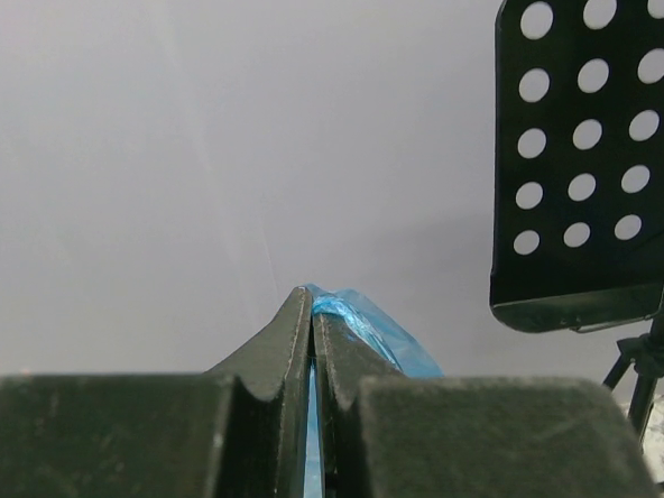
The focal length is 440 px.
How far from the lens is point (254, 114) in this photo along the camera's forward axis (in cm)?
48.3

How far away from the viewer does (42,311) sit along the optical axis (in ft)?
1.791

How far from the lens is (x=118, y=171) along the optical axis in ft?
1.594

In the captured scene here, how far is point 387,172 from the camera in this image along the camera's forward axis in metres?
0.540

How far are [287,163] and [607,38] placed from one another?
0.321m

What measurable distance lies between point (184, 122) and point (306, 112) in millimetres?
135

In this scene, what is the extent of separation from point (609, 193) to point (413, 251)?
0.871 ft

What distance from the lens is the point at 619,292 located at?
39.4cm

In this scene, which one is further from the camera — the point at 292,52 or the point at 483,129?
the point at 483,129

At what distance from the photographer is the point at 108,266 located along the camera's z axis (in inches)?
21.03

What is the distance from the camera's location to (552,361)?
734 mm

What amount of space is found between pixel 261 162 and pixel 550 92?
30.3 centimetres

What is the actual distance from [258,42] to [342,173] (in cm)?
17.2

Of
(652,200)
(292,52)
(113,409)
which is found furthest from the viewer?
(292,52)

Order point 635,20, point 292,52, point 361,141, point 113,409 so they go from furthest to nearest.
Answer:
point 361,141 → point 292,52 → point 635,20 → point 113,409

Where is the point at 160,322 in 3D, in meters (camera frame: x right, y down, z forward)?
(-0.229, 0.098, 0.580)

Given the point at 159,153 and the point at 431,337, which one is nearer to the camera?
the point at 159,153

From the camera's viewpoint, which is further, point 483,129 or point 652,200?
point 483,129

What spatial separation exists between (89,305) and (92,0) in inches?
13.90

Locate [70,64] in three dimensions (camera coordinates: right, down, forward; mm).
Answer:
(-266, -187, 431)

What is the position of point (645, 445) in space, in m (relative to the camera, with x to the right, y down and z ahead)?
(0.507, 0.318, 0.724)

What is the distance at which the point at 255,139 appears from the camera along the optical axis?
49.5 cm

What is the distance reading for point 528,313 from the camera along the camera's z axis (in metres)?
0.397
